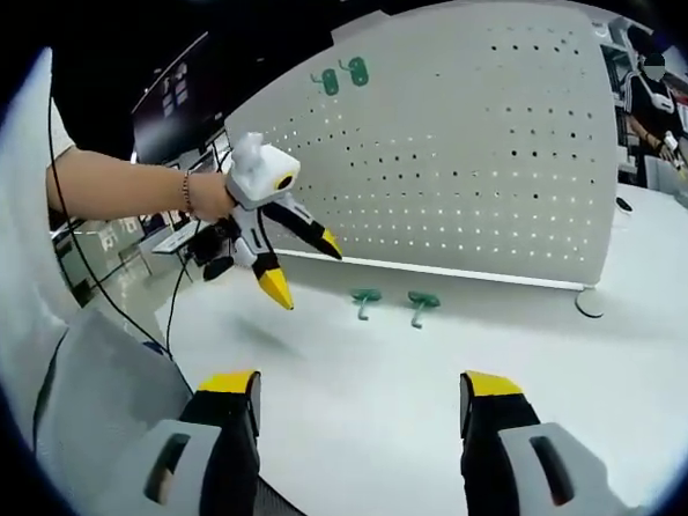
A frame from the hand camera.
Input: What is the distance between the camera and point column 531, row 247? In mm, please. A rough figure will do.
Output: around 248 millimeters
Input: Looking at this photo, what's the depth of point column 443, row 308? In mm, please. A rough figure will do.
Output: around 291 millimeters
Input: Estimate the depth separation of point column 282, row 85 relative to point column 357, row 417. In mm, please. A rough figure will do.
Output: around 151 millimeters
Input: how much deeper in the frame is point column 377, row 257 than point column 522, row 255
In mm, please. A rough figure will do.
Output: around 160 millimeters
